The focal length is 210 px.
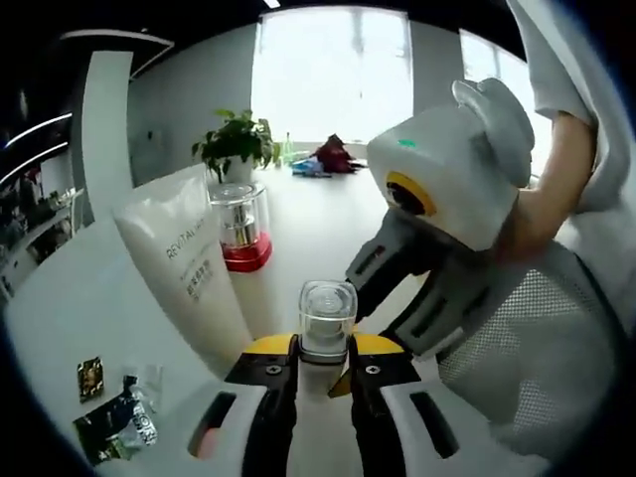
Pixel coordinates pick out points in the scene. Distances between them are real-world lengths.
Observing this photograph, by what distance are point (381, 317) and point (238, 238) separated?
196mm

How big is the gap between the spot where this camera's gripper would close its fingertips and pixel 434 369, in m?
0.15

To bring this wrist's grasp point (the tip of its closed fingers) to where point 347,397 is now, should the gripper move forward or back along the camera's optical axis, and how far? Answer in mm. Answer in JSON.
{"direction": "forward", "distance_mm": 26}

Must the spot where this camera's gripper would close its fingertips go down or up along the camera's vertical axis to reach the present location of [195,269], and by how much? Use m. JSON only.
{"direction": "up", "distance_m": 0.037}

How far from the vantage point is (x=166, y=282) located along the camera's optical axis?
61 mm

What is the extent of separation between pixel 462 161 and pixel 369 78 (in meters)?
2.44

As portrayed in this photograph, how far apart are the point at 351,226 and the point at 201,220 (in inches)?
15.95

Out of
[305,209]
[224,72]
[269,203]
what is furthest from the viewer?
[224,72]

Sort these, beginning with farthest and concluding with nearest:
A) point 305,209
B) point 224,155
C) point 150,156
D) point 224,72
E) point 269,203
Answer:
1. point 150,156
2. point 224,72
3. point 224,155
4. point 269,203
5. point 305,209

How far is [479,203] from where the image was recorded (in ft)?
0.21

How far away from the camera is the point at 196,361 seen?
0.547 ft

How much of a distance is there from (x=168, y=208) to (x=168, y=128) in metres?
3.25

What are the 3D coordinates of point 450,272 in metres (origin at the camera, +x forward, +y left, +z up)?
(0.101, -0.072, -0.019)

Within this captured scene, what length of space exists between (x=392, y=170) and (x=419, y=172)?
0.046 ft

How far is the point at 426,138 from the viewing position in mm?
69

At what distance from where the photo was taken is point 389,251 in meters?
0.14

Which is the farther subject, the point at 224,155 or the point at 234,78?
the point at 234,78

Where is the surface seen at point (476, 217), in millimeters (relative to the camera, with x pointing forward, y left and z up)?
(67, -61, 8)

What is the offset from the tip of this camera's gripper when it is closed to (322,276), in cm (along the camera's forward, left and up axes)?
(18.7, -0.3, -0.7)

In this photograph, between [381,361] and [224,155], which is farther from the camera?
[224,155]

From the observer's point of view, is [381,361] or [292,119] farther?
[292,119]

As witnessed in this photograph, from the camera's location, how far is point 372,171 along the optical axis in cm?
10.2

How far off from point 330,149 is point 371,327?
3.268 feet

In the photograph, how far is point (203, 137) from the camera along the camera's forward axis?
2148 millimetres

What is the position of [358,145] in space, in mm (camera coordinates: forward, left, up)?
(2086, -383, 996)

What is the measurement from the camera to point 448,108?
0.07 meters

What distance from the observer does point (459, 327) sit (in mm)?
87
